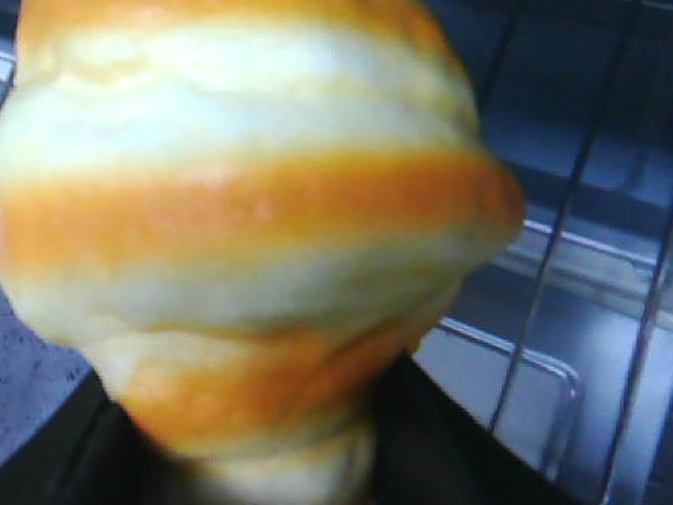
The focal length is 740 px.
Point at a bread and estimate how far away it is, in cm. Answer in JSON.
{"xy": [247, 190], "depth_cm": 7.4}
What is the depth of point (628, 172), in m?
0.194
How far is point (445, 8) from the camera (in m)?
0.220
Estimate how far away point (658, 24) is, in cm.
20.8
